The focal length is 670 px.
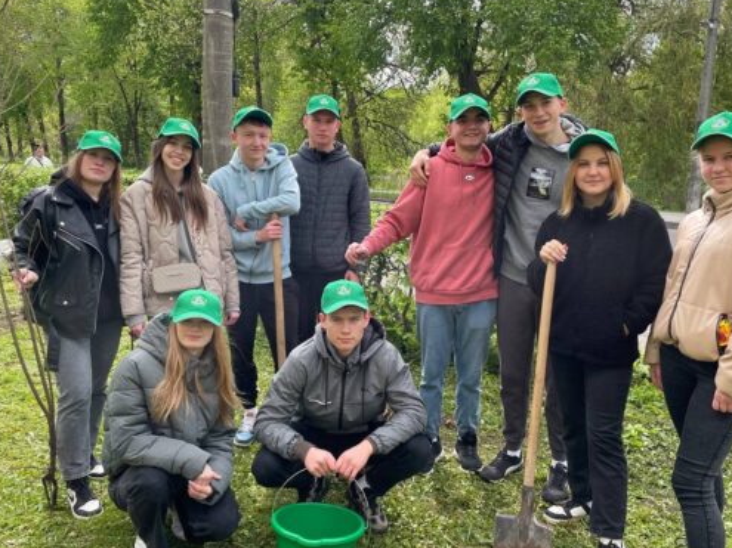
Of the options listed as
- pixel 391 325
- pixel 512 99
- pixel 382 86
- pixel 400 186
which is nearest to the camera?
pixel 391 325

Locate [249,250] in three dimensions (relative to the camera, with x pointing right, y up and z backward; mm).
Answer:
(-684, 139, -3930)

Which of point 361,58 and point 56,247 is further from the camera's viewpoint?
point 361,58

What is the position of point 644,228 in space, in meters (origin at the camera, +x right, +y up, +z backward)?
(1.19, 0.20, -2.80)

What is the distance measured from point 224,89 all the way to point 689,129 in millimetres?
19656

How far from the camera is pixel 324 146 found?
412cm

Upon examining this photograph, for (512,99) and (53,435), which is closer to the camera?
(53,435)

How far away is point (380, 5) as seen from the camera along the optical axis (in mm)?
19714

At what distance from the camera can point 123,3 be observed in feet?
90.6

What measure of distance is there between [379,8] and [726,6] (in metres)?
11.0

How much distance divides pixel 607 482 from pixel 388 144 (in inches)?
895

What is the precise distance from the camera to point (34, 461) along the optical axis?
406 cm

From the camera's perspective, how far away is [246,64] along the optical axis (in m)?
25.0

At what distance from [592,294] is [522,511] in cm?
100

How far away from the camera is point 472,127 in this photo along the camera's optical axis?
343cm

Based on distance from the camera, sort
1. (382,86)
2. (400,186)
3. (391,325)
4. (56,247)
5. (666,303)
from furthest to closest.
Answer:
(400,186) > (382,86) > (391,325) > (56,247) > (666,303)

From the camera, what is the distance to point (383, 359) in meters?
3.17

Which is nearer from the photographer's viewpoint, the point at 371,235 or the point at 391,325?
the point at 371,235

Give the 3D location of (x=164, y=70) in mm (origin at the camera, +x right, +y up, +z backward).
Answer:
(-7021, 7133, -23545)

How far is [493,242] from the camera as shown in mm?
3549

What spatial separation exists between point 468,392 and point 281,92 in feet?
90.2

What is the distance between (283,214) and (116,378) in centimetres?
138

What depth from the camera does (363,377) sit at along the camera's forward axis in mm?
3182
